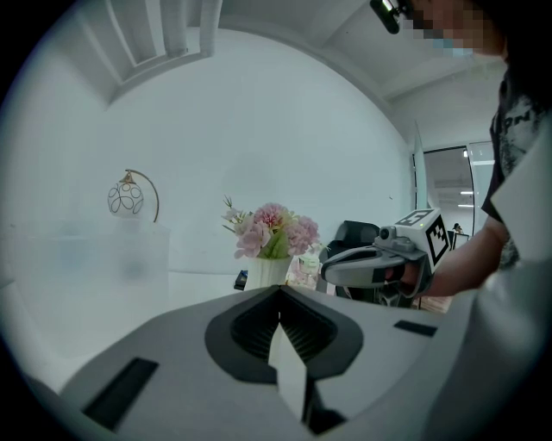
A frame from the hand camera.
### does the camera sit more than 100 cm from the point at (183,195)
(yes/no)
no

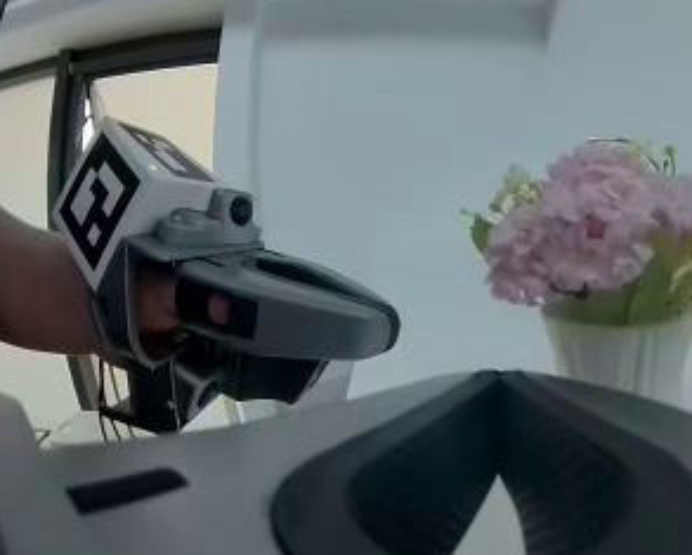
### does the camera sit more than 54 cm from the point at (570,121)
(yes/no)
yes

